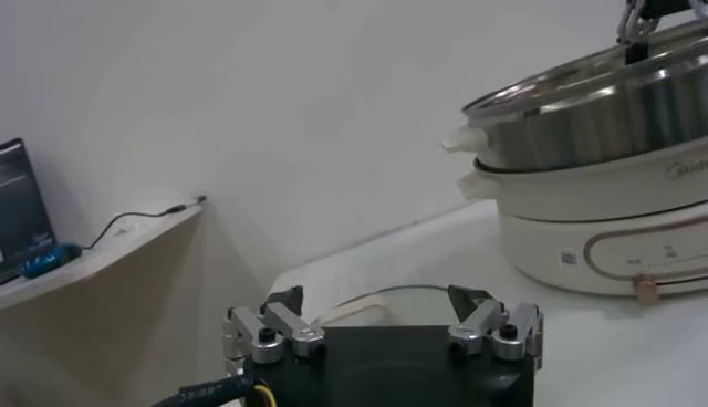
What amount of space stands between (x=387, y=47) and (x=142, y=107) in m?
0.508

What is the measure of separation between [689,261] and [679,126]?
11.8 cm

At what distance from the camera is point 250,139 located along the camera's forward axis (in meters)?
0.745

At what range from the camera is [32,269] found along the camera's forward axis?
0.521 m

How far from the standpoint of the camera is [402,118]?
735 millimetres

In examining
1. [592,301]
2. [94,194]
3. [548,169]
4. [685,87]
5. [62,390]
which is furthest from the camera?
[62,390]

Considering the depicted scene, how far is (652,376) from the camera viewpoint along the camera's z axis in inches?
10.84

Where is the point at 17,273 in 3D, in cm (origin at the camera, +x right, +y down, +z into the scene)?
(-63.2, 12.4, 66.9)

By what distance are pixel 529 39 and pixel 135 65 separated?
0.772 meters

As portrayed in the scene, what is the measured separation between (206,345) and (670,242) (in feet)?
2.919

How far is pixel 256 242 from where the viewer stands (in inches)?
31.44

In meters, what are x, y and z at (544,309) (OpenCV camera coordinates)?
(0.201, 0.109, 0.387)

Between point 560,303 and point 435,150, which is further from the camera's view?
point 435,150

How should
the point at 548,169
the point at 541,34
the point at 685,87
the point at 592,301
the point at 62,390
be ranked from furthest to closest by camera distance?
the point at 62,390 > the point at 541,34 > the point at 592,301 > the point at 548,169 > the point at 685,87

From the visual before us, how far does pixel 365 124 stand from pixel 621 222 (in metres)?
0.506

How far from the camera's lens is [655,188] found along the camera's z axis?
298 mm

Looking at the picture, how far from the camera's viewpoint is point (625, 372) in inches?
11.30

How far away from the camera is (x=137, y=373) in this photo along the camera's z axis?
2.887 ft

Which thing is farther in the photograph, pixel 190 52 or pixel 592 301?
pixel 190 52

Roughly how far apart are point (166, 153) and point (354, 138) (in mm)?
393

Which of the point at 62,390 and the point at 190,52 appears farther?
the point at 62,390

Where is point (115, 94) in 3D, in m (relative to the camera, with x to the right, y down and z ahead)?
(-0.487, -0.226, 0.724)

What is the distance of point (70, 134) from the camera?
0.744m
